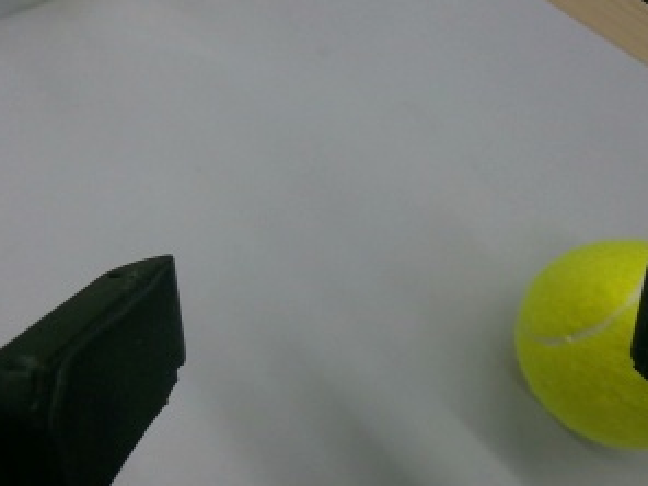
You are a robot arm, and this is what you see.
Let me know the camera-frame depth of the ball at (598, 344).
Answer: 12.7 centimeters
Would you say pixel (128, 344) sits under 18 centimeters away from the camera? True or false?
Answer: True
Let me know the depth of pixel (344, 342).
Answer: 18.1 centimeters
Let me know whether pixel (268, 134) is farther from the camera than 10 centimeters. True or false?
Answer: True
